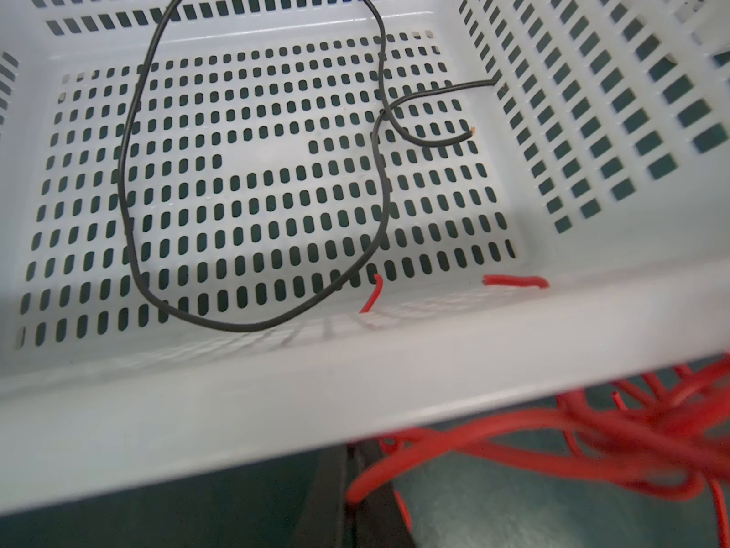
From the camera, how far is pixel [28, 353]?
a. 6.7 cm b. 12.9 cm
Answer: b
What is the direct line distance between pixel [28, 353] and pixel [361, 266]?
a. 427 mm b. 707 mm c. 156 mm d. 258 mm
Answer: c
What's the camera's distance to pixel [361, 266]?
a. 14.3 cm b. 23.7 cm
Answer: a
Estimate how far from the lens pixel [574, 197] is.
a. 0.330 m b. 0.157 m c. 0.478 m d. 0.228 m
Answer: b
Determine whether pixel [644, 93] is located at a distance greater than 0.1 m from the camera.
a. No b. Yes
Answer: b
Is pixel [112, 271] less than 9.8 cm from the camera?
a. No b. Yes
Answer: a
